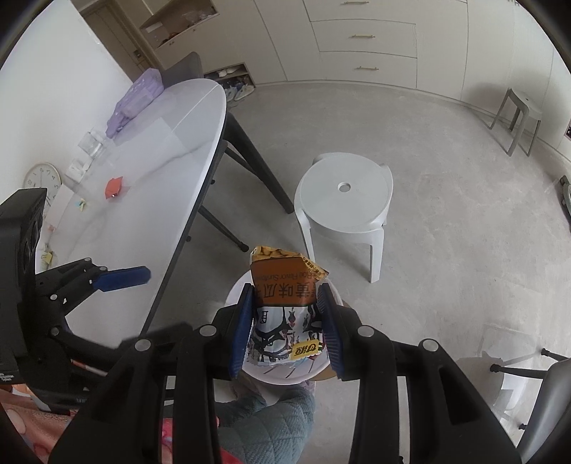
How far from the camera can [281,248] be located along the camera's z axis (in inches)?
42.49

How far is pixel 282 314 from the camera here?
101 mm

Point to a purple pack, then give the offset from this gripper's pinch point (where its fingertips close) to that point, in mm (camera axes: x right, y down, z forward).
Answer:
(139, 100), offset (-606, -598, 508)

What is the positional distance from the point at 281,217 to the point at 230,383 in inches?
34.82

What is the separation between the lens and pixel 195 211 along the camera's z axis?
29.9 cm

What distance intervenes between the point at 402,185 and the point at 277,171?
731 mm

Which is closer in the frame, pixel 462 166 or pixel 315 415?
pixel 315 415

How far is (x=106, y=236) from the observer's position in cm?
34.5

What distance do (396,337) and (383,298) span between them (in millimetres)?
176

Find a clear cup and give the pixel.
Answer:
[91,145]

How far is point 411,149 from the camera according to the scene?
1.095m

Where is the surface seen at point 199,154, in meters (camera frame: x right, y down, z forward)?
(-0.145, -0.137, 0.337)

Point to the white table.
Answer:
(153, 200)

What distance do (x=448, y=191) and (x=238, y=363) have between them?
4.135 feet

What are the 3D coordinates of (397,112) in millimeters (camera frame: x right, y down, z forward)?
(813, -886, 1252)

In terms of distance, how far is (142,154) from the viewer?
1.439ft

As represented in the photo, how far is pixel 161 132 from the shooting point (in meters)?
0.455

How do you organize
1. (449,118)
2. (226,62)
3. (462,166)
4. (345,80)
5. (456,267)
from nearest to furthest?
(456,267), (462,166), (449,118), (345,80), (226,62)

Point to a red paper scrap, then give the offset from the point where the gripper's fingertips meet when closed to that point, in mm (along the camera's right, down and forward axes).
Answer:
[114, 187], offset (-391, -145, 256)

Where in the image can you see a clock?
(43,177)

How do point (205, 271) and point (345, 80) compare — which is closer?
point (205, 271)

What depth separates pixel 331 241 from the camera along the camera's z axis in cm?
101.5
